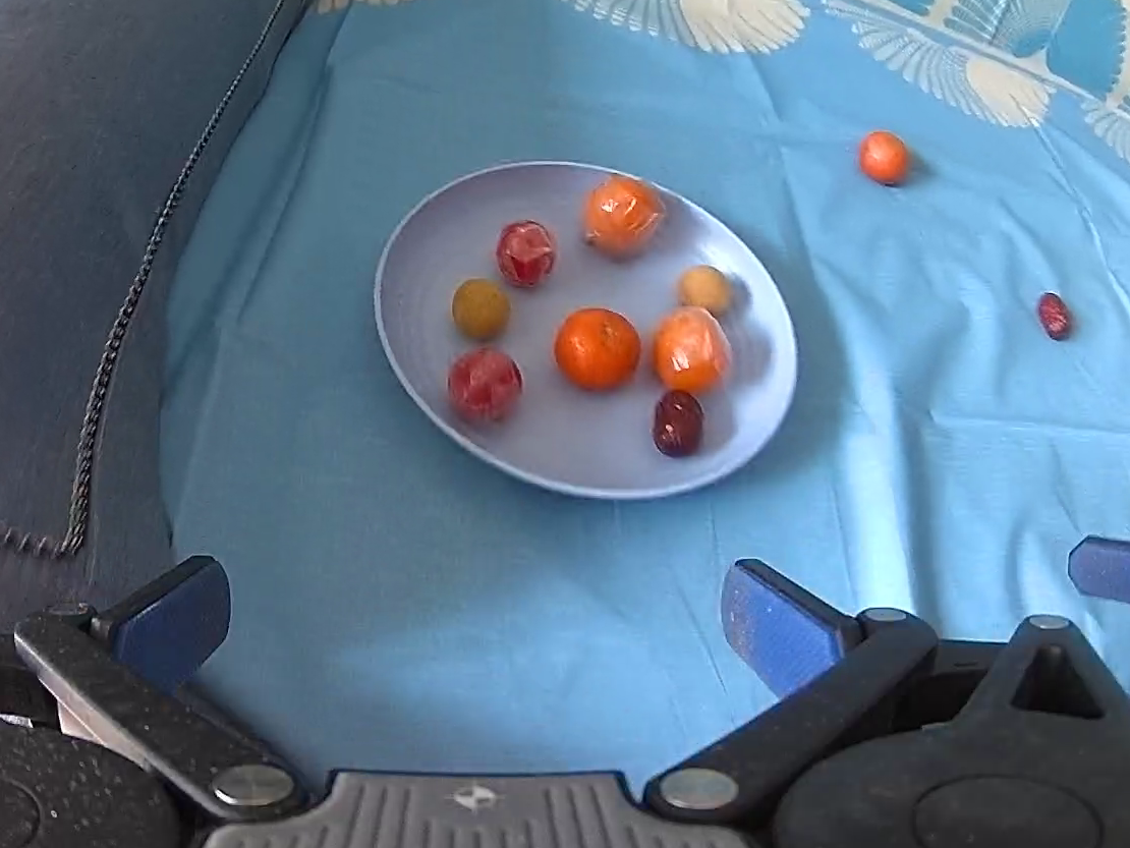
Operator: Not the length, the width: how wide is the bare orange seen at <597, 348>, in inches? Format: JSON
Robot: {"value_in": 1.5}
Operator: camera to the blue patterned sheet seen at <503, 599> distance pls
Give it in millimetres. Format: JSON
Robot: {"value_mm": 284}
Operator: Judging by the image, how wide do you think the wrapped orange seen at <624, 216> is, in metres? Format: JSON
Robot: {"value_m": 0.040}
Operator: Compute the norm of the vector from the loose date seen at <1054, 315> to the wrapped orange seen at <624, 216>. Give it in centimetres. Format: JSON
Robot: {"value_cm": 31.1}
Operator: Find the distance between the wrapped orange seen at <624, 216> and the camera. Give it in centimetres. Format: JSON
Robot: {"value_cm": 37.3}
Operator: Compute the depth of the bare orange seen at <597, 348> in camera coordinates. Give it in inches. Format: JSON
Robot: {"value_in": 12.8}
